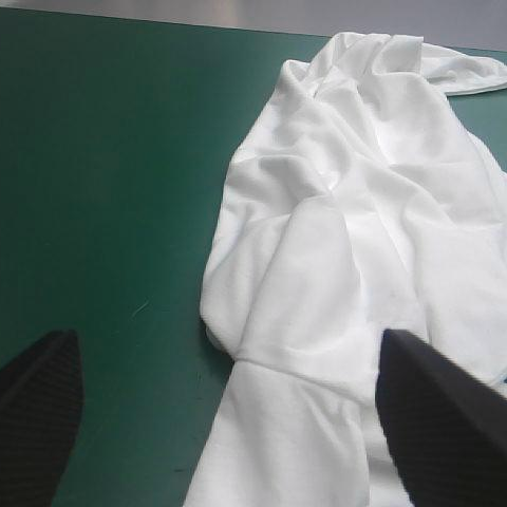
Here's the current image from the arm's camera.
**The gripper needs to line up with the T-shirt at x=358, y=243; what side-to-side move does that take? Reply in plain English.**
It comes to 8.1 cm right.

**How far in front of the end effector tip, along its axis, is the T-shirt at x=358, y=243? Reply in plain English.**
The T-shirt at x=358, y=243: 18.4 cm.

